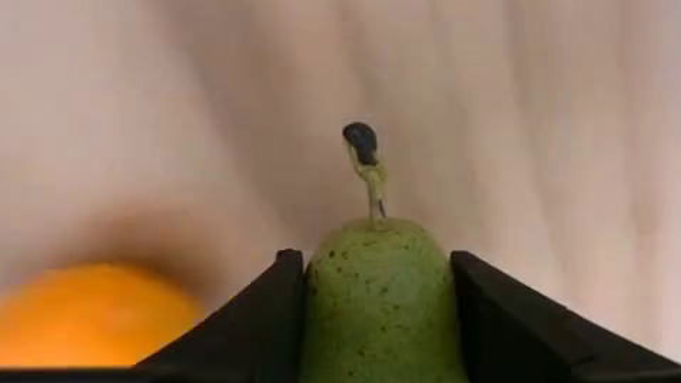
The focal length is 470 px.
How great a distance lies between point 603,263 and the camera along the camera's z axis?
147 mm

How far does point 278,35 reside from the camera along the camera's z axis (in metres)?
0.12

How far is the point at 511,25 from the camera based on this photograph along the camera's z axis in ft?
0.38

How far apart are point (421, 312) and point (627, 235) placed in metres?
0.09

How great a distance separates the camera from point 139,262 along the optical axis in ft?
0.58

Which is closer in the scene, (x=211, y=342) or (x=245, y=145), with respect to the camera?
(x=211, y=342)

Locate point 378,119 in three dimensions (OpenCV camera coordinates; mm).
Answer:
(11, -21, 133)

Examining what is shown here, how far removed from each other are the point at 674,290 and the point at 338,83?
0.13m

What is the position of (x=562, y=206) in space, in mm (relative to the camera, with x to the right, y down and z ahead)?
(67, 4, 139)

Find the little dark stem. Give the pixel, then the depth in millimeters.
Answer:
(362, 143), 99 millimeters

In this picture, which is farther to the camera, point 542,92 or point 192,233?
point 192,233

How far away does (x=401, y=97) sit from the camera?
0.13 metres

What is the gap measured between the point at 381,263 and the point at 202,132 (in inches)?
3.18

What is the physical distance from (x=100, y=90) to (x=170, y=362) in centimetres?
11.2

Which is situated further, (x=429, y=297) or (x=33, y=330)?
(x=33, y=330)

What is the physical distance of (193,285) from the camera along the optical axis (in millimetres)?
179

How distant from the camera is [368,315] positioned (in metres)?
0.09

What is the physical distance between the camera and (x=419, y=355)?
84 mm
